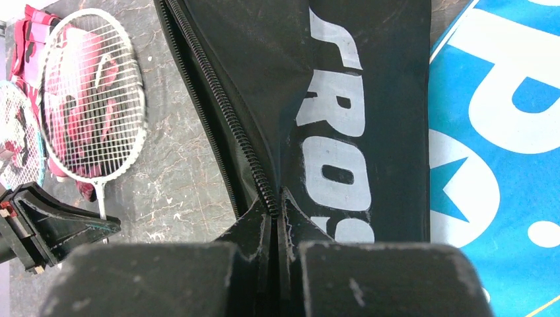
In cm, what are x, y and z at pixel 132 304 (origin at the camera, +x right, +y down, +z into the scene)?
(-1.6, 1.6, 3.0)

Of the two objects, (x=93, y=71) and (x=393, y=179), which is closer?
(x=393, y=179)

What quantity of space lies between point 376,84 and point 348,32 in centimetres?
5.2

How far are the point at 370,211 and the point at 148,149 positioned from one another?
1.053 feet

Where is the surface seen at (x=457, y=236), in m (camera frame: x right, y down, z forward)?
(0.136, 0.058, 0.215)

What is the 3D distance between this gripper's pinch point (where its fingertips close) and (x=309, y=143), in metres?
0.09

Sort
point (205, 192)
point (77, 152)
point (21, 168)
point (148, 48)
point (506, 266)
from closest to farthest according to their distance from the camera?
point (506, 266) < point (205, 192) < point (148, 48) < point (77, 152) < point (21, 168)

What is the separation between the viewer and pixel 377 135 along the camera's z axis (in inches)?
9.01

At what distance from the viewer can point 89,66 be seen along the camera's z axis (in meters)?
0.42

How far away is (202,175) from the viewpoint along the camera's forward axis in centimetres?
36.0

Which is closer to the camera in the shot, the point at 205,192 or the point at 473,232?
the point at 473,232

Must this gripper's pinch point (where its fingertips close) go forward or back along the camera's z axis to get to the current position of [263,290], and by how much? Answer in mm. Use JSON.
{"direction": "back", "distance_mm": 91}

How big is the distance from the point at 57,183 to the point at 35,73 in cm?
19.5

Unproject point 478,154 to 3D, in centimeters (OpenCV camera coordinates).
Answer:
(14.6, -0.4, 20.7)

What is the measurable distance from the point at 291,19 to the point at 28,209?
0.37m

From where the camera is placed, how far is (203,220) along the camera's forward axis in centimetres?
36.0

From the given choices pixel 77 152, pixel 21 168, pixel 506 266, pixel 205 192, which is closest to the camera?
pixel 506 266

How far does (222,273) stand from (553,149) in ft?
0.79

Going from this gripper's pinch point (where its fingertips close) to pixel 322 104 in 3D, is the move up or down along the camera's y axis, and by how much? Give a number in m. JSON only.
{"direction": "up", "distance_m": 0.062}

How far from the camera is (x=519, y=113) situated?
7.62 inches

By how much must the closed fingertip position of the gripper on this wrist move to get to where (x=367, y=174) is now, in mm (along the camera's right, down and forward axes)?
(73, -5, 79)

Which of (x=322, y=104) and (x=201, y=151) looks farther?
(x=201, y=151)

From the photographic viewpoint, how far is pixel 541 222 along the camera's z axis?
189 millimetres

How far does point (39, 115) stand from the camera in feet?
1.57

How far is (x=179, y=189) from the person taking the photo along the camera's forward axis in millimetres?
378

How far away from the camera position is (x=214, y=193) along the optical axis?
351 millimetres

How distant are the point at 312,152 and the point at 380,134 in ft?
0.18
